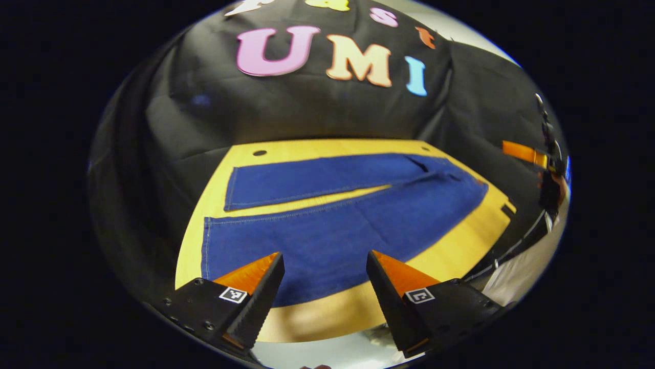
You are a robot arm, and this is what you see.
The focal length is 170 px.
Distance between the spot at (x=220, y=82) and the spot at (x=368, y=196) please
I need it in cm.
66.1

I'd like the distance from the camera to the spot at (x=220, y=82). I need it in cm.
37.8

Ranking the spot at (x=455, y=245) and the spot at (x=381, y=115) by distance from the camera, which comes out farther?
spot at (x=381, y=115)

